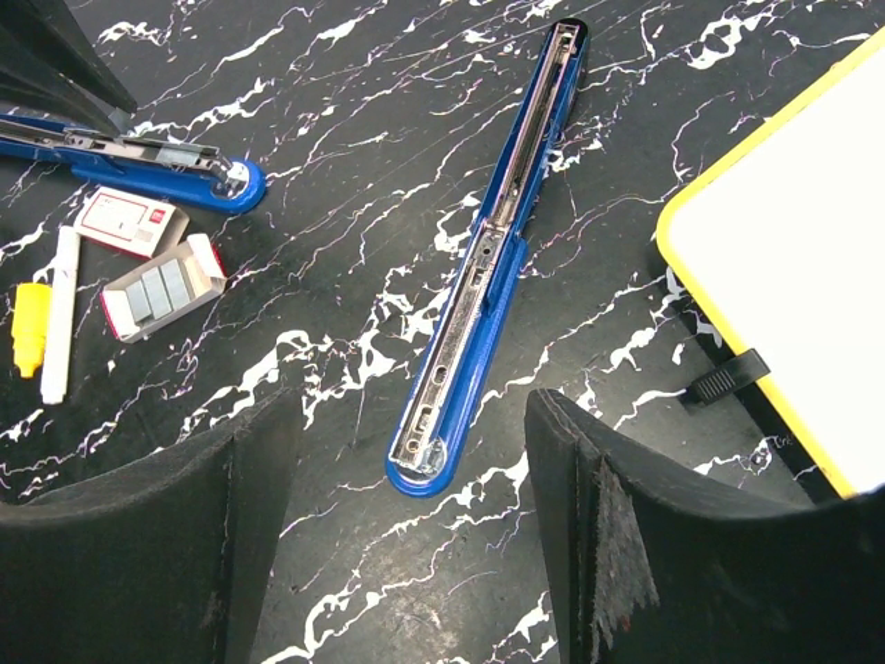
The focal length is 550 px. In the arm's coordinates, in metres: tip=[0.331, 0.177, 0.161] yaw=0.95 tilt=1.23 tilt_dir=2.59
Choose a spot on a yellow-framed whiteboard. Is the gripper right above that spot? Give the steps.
Yellow-framed whiteboard: at (772, 238)
Where the gripper would land: (476, 460)
Gap right in the picture ≈ 0.142 m
Gap up in the picture ≈ 0.085 m
Picture right, in the arm's axes = (cos(yaw), sin(yaw)) = (cos(0.95), sin(0.95)) = (0.582, 0.813)
Picture up, in the arm's axes = (-sin(yaw), cos(yaw)) = (-0.813, 0.582)
Move = gap right × picture right + gap up × picture up = 0.142 × (0.582, 0.813) + 0.085 × (-0.813, 0.582) = (0.014, 0.165) m
Goal = tip + move = (0.331, 0.177) + (0.014, 0.165) = (0.345, 0.342) m
Distance to move = √(0.014² + 0.165²) = 0.166 m
Lined up (within 0.02 m)? 0.166 ≥ 0.02, so no
